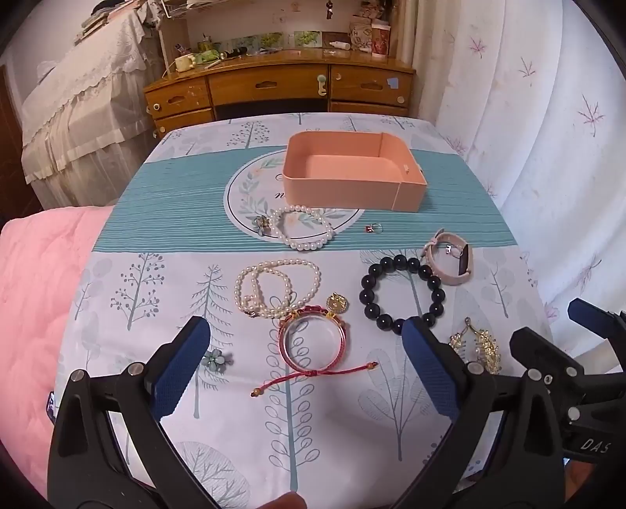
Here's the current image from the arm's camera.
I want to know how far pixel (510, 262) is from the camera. 9.6 in
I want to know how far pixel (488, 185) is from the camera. 19.3 in
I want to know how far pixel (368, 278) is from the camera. 9.0 in
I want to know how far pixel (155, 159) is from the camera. 16.4 in
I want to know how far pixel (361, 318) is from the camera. 8.6 in
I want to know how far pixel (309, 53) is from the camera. 31.5 in
